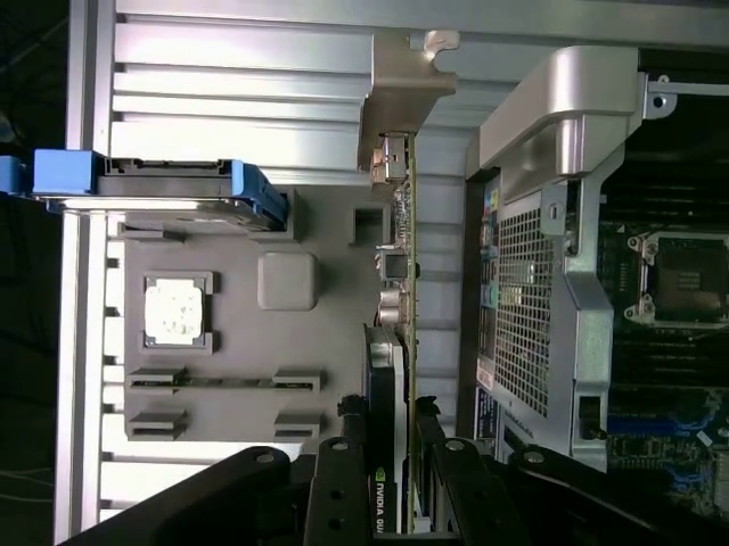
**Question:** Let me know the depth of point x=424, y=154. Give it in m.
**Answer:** Measured from the camera, point x=424, y=154 is 0.373 m away.

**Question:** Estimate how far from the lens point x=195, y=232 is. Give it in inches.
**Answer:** Point x=195, y=232 appears at a camera distance of 14.0 in.

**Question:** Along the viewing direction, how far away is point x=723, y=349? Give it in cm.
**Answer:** Relative to the camera, point x=723, y=349 sits at a depth of 35.6 cm.

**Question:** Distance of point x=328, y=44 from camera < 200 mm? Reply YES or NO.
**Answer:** NO

